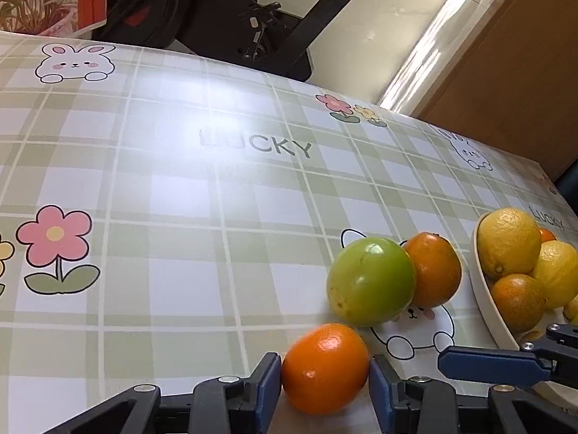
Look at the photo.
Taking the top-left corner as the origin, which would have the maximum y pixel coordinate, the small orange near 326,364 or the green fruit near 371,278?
the small orange
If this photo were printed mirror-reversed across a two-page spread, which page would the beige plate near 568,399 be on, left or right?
left
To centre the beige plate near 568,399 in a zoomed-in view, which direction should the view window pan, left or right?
right
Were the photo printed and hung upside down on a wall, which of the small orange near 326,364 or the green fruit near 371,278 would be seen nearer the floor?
the green fruit
